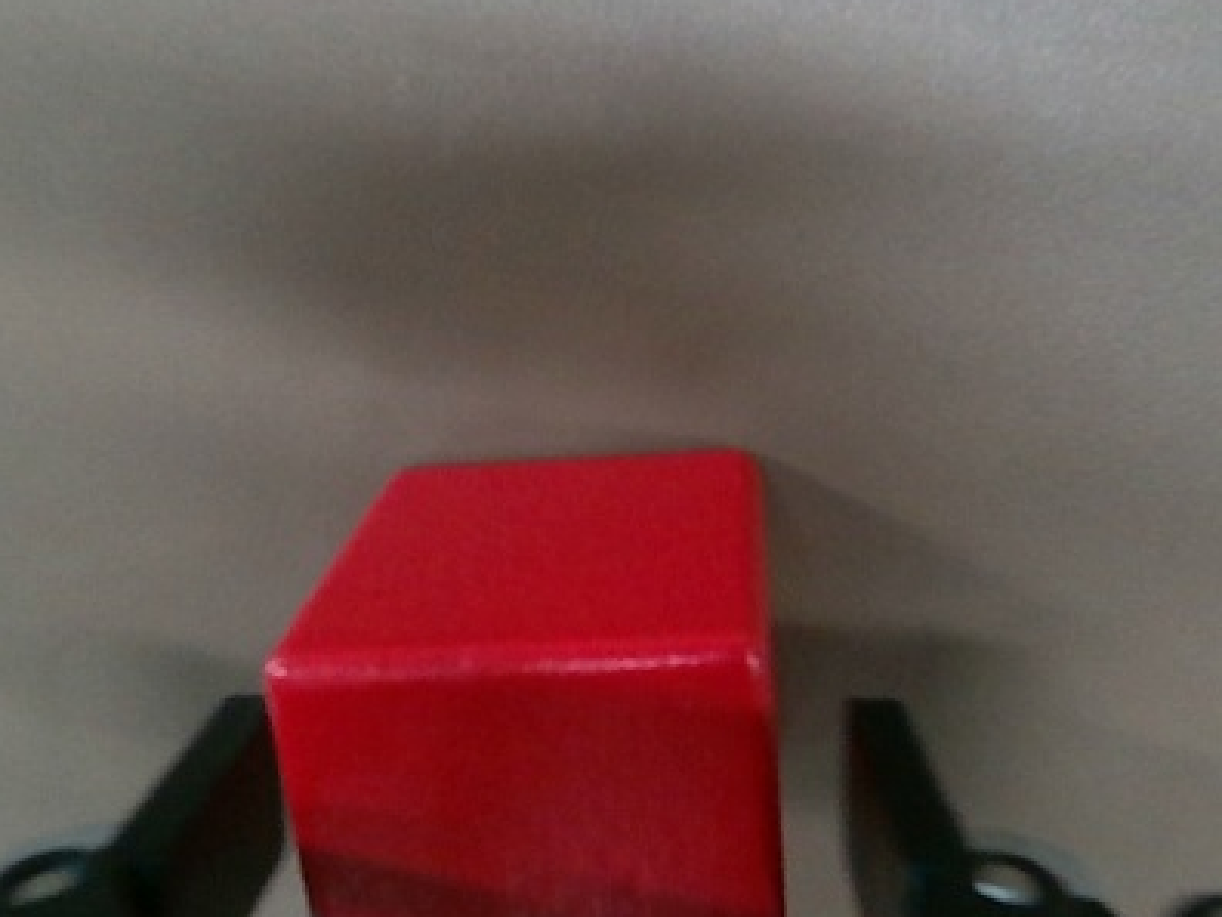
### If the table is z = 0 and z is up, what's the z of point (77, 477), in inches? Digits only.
0.0

